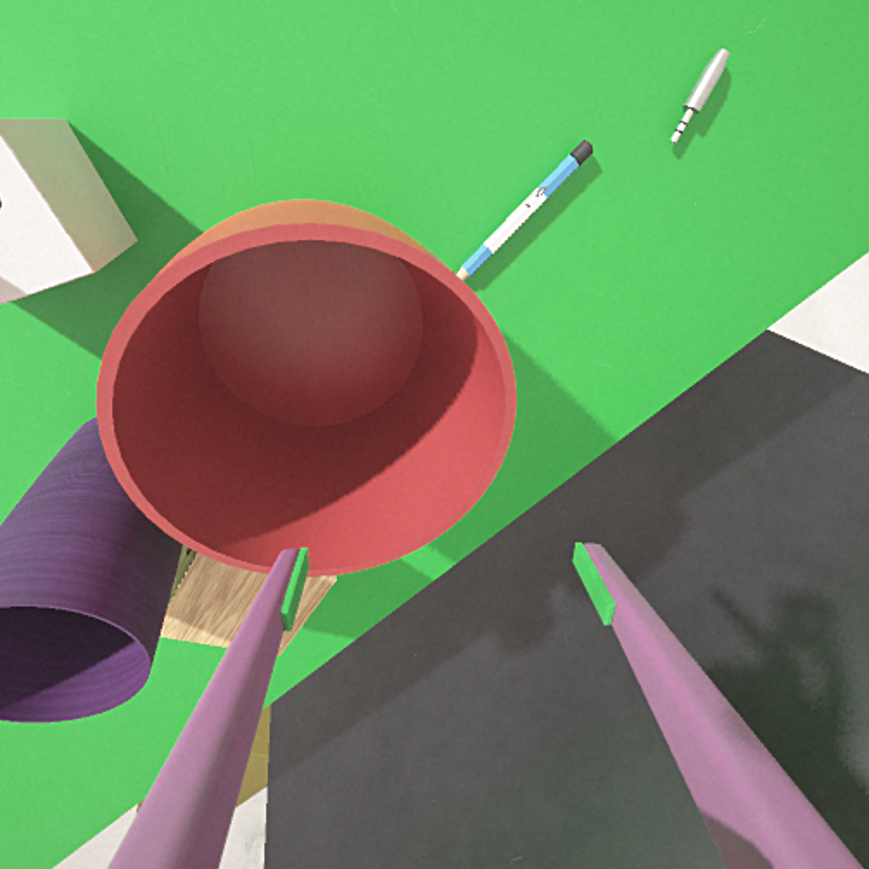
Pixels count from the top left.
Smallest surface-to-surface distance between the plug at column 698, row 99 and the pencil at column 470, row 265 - 4.0 cm
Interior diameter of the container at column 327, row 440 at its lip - 12.8 cm
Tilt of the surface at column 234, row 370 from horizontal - 0 deg
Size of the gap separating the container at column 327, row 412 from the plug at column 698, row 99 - 13.2 cm
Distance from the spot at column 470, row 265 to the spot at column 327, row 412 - 11.1 cm
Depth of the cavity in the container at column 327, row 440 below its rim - 10.1 cm
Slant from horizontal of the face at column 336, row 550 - 90 deg
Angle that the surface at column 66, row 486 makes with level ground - 89 deg
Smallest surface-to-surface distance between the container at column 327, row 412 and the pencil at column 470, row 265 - 1.0 cm
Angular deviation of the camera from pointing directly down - 36 deg
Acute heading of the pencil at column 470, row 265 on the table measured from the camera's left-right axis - 43 deg
